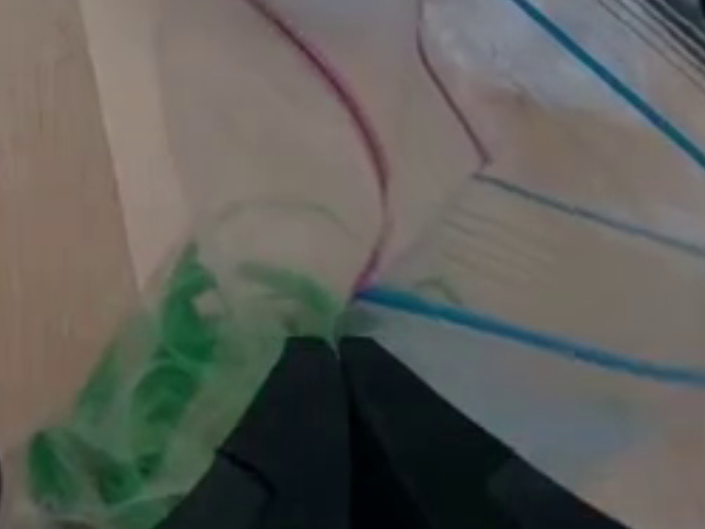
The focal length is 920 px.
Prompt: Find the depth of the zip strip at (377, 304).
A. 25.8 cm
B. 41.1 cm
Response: A. 25.8 cm

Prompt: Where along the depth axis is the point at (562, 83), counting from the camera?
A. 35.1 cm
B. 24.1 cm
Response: A. 35.1 cm

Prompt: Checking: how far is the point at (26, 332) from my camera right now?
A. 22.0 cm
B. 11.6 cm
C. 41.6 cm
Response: A. 22.0 cm

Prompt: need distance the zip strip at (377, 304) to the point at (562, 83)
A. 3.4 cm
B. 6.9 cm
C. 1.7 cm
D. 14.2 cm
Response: D. 14.2 cm

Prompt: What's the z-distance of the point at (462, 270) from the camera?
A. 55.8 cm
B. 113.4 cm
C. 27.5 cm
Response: C. 27.5 cm

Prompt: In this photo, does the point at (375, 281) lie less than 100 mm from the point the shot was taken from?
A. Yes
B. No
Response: B. No

